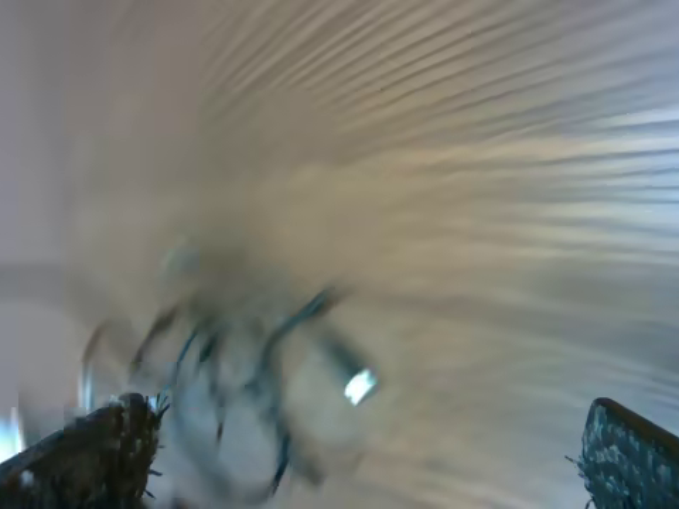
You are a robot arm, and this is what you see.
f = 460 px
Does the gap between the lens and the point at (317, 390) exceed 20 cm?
Yes.
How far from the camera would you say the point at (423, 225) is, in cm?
That's 22.6 cm.
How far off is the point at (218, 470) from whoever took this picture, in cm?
It's 46.4 cm away.
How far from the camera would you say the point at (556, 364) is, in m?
0.181 m from the camera.
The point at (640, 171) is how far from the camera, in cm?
I'd say 14.9 cm.
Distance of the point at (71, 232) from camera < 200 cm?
Yes.
